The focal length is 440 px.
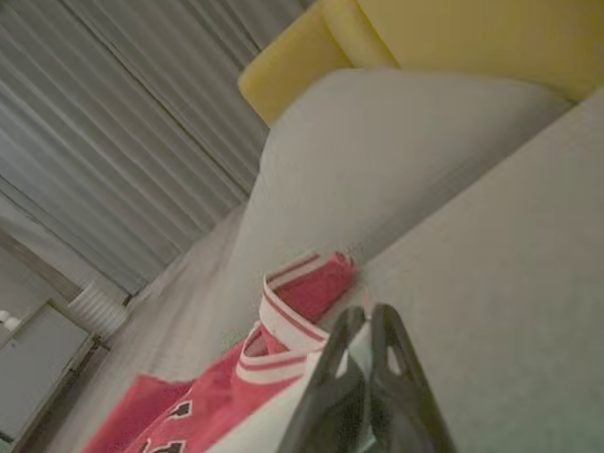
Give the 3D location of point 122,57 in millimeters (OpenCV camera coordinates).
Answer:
(-1265, -1187, 3524)

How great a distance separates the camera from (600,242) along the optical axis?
177 millimetres

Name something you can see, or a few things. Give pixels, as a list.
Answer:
- garment (149, 448)

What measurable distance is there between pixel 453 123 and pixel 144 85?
135.79 inches

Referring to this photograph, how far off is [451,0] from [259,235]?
0.460 meters

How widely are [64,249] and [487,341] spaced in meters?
4.307

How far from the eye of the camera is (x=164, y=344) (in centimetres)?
217.4

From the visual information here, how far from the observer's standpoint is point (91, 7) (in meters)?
3.422

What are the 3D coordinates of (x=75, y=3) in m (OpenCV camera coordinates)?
(-1.523, -1.505, 3.417)

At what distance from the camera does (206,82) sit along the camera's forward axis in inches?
140.38

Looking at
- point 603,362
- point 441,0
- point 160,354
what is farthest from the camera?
point 160,354

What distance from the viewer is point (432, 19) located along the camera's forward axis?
83.2 cm

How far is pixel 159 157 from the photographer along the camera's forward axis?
3.755m

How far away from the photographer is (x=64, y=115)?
3.671 m

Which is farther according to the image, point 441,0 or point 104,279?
point 104,279

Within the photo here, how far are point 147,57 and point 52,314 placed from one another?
1.910m

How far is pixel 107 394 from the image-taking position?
220.8cm
